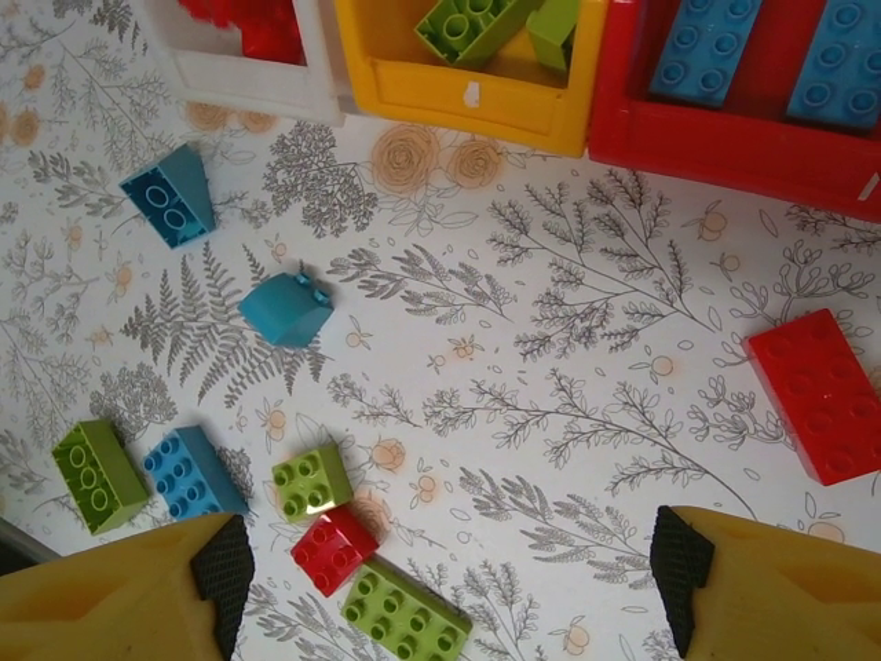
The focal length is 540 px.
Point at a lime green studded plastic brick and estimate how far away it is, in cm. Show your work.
Position in the image: (105, 485)
Edges: (75, 426), (123, 522)
Size in the image = √((123 - 75)² + (522 - 426)²) = 107 px
Real size ≈ 6.8 cm
Distance = focal length · real size / size in the image = 540 · 6.8 / 107 = 34.3 cm
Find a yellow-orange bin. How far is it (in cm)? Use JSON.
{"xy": [515, 102], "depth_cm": 23.6}
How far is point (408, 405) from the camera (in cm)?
28.6
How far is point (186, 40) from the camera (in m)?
0.304
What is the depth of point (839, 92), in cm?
21.2
